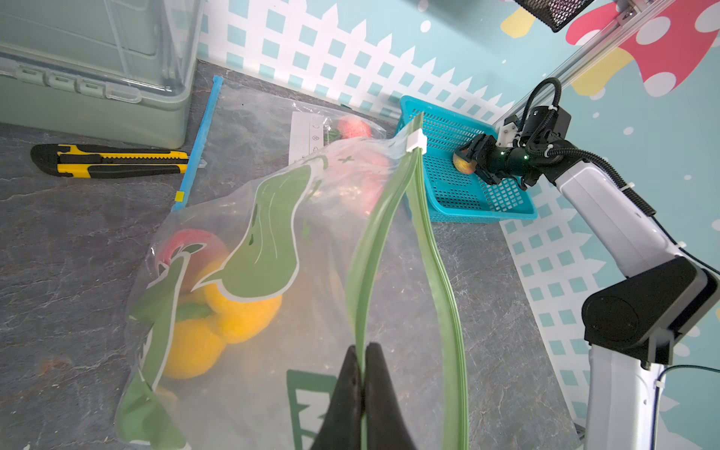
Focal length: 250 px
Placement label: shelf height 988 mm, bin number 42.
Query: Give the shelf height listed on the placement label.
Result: The shelf height is 988 mm.
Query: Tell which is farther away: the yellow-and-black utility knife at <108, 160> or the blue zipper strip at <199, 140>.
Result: the blue zipper strip
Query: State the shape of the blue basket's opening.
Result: The basket's opening is roughly rectangular.
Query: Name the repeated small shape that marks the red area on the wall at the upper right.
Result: Dots
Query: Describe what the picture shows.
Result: A gripper is over a translucent bag with red and yellow items inside on a dark gray surface, with a utility knife, a plastic container, a blue basket and another robot arm nearby.
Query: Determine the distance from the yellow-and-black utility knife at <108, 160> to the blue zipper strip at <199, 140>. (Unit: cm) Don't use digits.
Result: eleven centimetres
